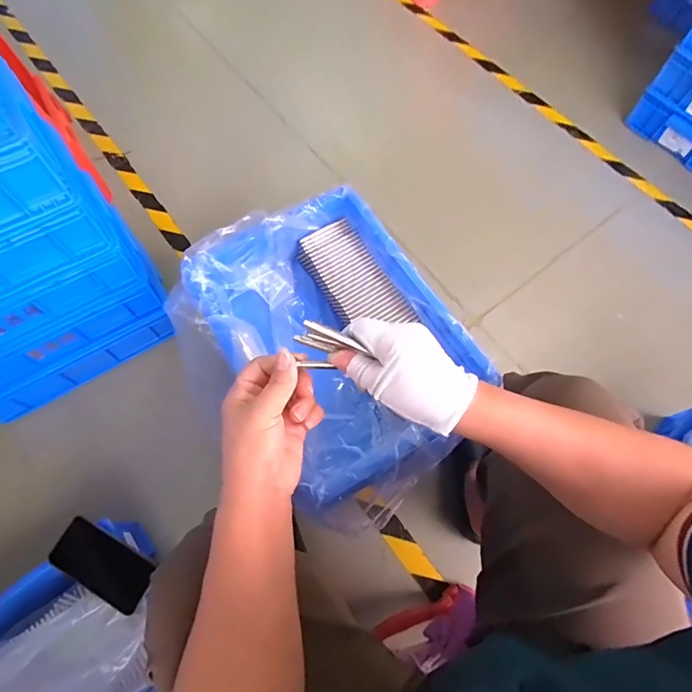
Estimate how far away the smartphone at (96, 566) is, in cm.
66.2
